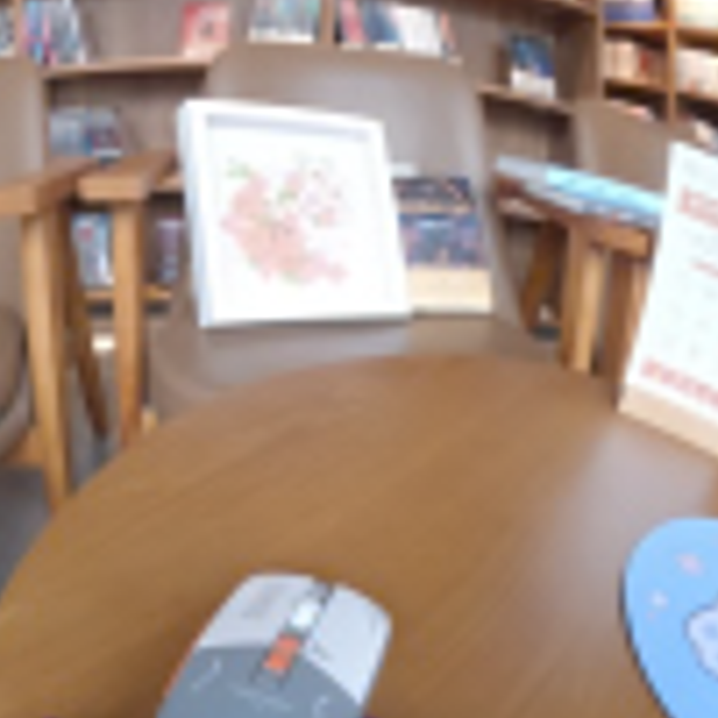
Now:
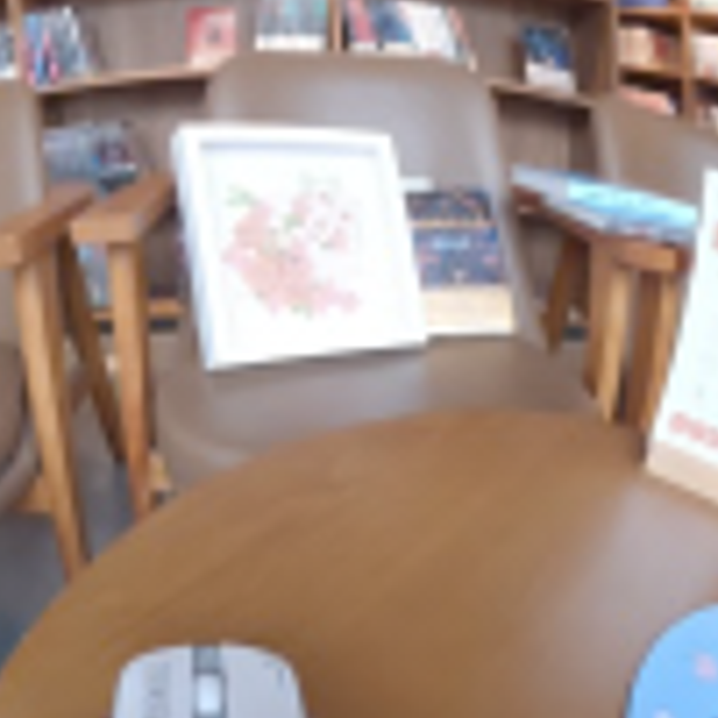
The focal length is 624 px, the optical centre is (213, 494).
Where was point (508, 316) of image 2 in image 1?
[486, 296]
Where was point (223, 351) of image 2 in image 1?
[218, 311]
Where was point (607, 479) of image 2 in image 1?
[586, 415]
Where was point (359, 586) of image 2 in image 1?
[368, 480]
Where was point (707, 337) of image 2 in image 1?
[675, 290]
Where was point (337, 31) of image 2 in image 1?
[329, 30]
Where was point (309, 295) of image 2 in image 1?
[300, 264]
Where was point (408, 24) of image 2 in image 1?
[398, 26]
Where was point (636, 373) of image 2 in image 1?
[608, 348]
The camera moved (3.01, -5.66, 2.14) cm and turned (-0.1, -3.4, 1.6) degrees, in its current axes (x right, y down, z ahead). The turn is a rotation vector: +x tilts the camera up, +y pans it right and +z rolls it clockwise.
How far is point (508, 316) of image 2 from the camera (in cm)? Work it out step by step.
Match in image 1: (486, 296)
Lens distortion: too large to triangulate
Depth by eye: about 75.0 cm
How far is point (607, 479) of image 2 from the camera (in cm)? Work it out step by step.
Match in image 1: (586, 415)
Lens distortion: too large to triangulate
Depth by eye: about 35.5 cm
